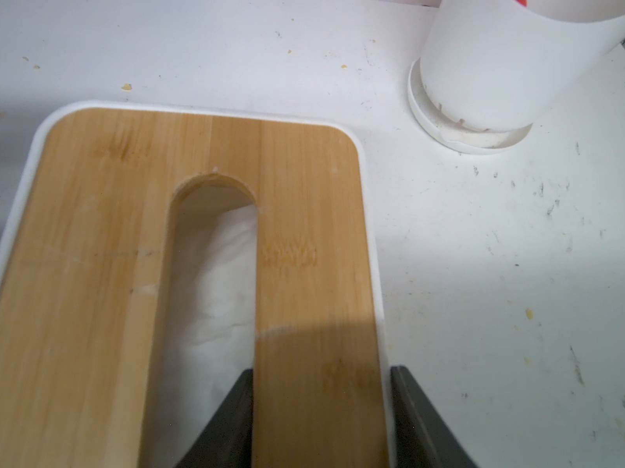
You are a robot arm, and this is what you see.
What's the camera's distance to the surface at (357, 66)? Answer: 23.8 centimetres
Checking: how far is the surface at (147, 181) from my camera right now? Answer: 9.2 centimetres
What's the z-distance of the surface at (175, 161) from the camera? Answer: 9.5 centimetres
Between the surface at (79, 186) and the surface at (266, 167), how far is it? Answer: 6.1 centimetres
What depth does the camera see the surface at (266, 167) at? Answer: 9.8 centimetres
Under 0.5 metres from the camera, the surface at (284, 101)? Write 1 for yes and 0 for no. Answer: 1
